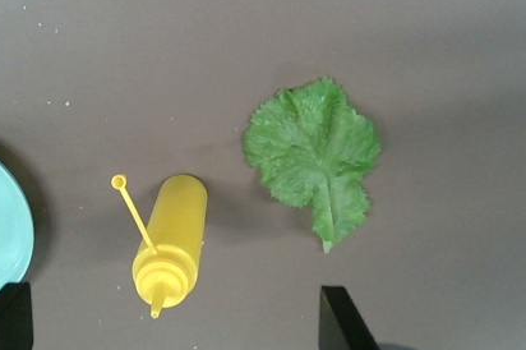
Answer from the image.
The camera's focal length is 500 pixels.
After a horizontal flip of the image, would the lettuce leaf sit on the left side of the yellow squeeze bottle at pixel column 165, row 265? yes
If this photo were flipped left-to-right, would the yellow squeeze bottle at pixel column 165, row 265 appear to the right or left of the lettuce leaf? right
